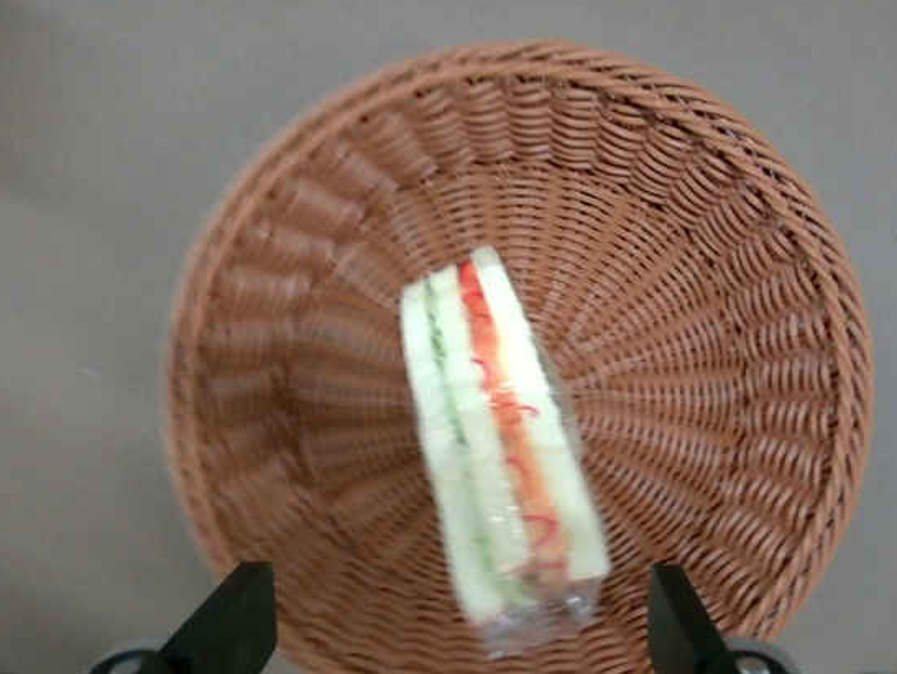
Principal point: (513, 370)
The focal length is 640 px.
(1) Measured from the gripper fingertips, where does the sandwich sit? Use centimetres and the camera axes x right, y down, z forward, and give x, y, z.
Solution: (0.6, -2.7, 5.1)
